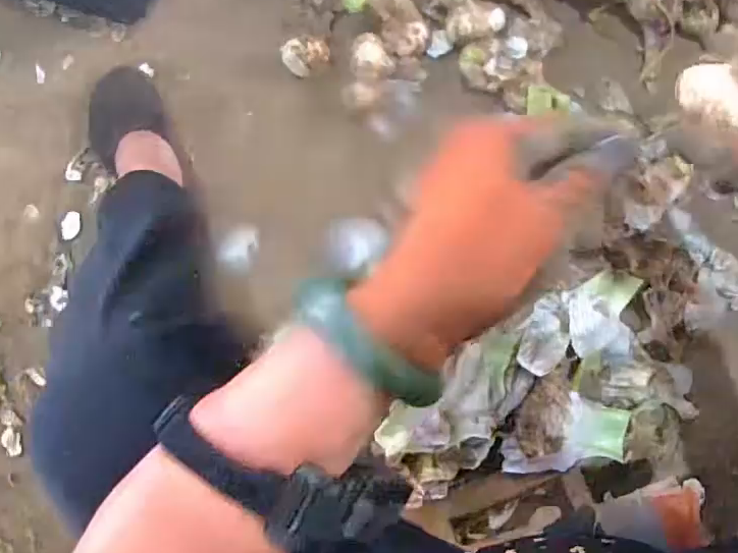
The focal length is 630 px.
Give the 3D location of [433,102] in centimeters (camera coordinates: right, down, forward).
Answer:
(6.2, -17.9, 62.8)

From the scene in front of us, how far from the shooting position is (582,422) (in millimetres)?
561

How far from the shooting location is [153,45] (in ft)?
2.180

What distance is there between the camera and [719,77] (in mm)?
263

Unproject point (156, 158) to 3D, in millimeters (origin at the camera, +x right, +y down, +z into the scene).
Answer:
(-217, -116, 598)

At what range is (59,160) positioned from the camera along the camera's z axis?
2.187 ft

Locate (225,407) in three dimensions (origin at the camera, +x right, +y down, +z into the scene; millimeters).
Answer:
(-58, 51, 241)

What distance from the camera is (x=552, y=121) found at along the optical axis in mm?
248

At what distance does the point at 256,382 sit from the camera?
0.792 ft

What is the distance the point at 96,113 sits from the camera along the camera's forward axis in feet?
2.181

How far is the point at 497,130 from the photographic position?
0.243 m

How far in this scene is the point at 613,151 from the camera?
0.247 m
